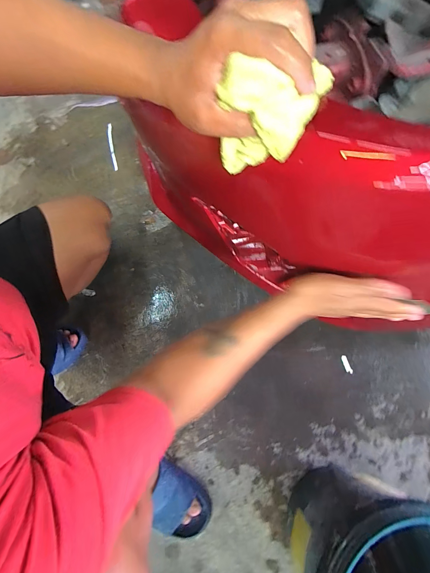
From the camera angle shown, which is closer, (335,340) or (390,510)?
(390,510)

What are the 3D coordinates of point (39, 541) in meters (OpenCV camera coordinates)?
(-0.115, 0.167, 0.172)

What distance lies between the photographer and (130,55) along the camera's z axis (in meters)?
0.226

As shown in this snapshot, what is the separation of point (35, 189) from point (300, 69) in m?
1.114

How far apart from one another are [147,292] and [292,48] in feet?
2.338

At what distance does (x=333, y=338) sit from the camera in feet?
2.491

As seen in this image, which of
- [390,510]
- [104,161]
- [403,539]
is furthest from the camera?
[104,161]

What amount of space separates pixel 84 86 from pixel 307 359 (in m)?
0.732

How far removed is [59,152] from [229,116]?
1130mm

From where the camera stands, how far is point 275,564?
2.002ft

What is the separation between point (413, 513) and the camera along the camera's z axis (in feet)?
1.240

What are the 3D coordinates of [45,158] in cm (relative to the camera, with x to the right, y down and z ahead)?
(-69.7, -52.4, 103.4)

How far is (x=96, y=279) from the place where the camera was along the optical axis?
0.837 meters

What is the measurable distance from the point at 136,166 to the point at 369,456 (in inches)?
46.11

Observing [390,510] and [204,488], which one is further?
[204,488]

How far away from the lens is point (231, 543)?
623 millimetres

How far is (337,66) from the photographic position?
0.349m

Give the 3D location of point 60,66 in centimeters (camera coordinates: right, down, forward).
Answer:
(-13.8, -19.7, 22.3)

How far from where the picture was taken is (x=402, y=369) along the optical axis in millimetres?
730

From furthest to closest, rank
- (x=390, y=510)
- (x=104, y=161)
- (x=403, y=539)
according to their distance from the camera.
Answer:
(x=104, y=161) > (x=403, y=539) > (x=390, y=510)

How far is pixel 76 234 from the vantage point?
0.543 m

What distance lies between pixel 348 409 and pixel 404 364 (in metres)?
0.208

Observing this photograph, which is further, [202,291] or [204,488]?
[202,291]
